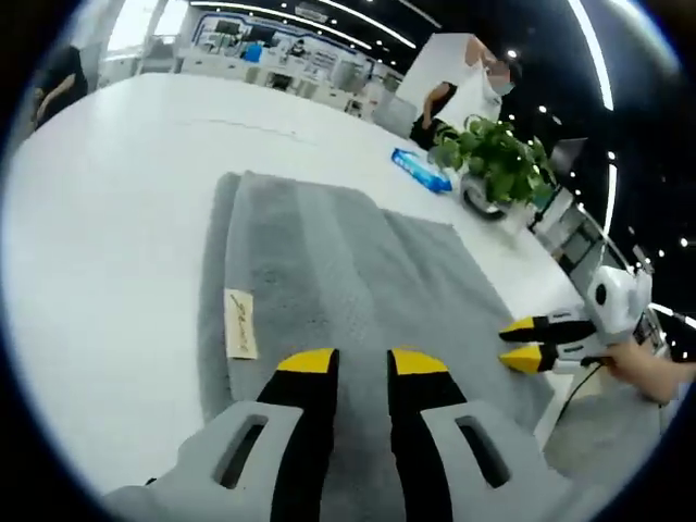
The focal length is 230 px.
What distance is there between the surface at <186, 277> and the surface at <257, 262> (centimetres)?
~5.2 cm
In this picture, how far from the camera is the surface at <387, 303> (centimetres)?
~17.7 cm
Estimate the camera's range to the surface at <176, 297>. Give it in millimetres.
~108 mm
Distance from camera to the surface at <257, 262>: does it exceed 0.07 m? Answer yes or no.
yes
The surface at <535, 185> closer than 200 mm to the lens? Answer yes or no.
no
